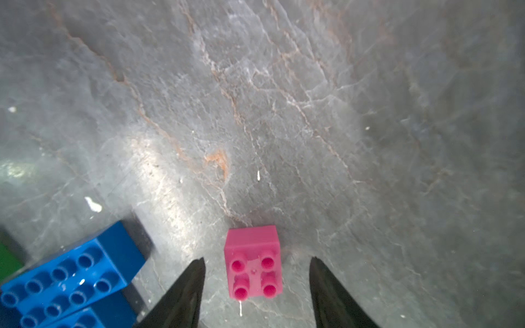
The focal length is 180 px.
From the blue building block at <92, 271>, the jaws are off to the right as seen in the photo.
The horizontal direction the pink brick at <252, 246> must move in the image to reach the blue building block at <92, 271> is left.
